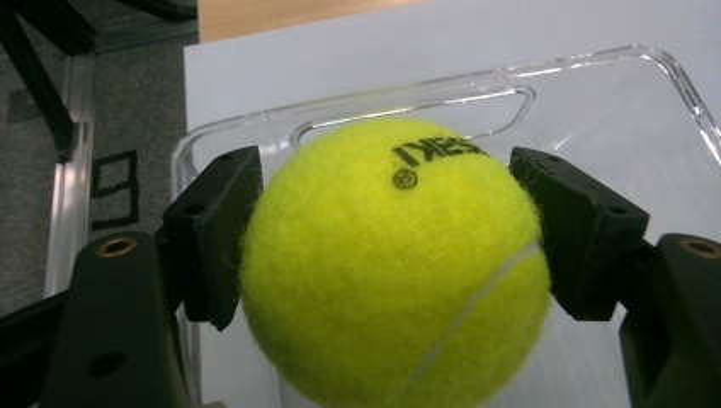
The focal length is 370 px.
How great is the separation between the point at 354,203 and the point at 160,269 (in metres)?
0.04

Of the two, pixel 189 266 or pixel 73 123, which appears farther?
pixel 73 123

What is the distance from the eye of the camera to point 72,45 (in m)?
1.06

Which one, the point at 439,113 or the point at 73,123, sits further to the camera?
the point at 73,123

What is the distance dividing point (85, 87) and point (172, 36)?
11.19 inches

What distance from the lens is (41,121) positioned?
103.8 cm

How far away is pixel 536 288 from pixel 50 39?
1410 mm

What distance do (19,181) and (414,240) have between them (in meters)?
1.31

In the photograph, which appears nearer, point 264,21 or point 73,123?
point 264,21

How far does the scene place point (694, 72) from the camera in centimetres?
19.7

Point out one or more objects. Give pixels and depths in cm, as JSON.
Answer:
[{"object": "yellow tennis ball", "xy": [391, 262], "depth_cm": 6.5}]

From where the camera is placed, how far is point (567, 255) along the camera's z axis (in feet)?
0.28

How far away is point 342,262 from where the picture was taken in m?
0.07

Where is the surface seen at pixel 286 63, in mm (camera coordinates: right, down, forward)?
(-43, -82, 214)

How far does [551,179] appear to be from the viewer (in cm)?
9.1

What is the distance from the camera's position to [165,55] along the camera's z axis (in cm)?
107.2

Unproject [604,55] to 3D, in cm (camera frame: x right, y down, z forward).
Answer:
(7.7, -4.7, 11.5)

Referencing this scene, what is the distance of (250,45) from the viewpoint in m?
0.22
